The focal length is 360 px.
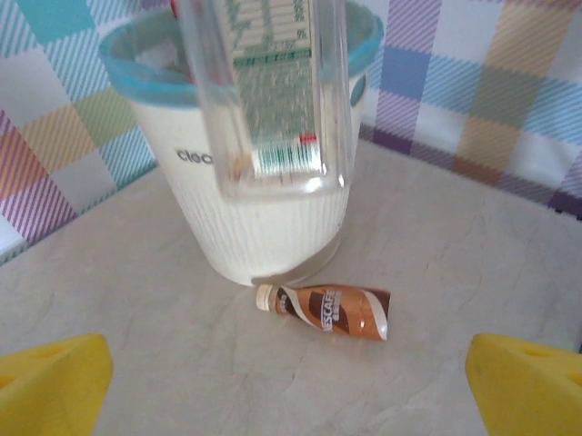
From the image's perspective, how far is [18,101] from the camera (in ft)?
1.67

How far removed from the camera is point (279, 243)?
417 millimetres

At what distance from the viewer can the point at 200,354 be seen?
0.43 metres

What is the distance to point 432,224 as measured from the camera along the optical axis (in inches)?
21.65

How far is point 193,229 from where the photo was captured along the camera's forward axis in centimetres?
44.1

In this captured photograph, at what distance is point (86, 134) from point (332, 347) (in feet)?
1.72

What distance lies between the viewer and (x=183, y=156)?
12.52 inches

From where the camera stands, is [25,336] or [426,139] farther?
[426,139]

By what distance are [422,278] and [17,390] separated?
0.48 metres

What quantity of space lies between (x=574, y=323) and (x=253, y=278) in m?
0.40

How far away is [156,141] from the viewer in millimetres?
320

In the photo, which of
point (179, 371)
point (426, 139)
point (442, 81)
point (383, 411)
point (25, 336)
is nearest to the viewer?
point (383, 411)

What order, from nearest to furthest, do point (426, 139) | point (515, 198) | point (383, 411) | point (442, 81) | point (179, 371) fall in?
1. point (383, 411)
2. point (179, 371)
3. point (515, 198)
4. point (442, 81)
5. point (426, 139)

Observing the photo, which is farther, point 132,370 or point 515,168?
point 515,168

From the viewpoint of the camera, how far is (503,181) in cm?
65.2

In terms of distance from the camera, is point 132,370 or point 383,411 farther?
point 132,370

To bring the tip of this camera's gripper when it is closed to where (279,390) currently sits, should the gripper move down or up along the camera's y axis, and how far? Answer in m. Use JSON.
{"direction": "down", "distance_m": 0.156}

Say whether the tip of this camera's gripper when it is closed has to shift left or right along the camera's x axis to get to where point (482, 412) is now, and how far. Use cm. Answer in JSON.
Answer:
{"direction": "right", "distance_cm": 4.8}

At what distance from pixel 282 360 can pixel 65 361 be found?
373 millimetres

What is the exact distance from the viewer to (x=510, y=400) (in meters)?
0.08

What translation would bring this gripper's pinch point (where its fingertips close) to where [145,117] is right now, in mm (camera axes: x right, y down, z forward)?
(-119, -121, 207)

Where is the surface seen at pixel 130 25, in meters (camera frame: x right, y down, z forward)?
(-0.165, -0.205, 0.375)

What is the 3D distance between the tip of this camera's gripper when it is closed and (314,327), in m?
0.37

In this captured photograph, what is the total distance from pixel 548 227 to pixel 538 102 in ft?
0.63

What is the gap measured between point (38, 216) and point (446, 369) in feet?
2.14

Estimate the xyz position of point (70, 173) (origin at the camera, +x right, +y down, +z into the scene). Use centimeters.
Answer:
(-36.8, -7.9, 60.6)

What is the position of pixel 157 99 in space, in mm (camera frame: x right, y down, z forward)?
(-99, -93, 275)
